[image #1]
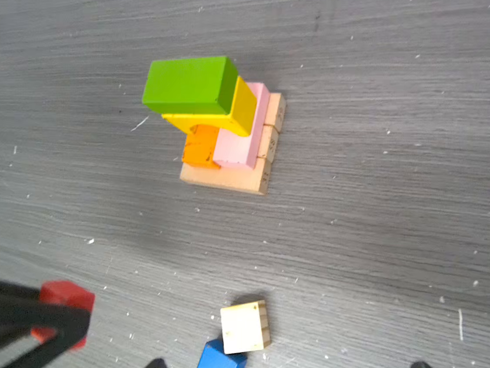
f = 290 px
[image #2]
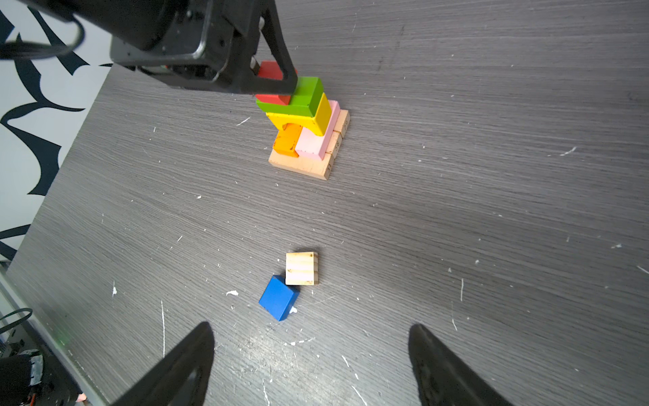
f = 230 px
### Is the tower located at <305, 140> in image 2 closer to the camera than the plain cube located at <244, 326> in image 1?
no

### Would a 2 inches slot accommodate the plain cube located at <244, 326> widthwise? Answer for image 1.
yes

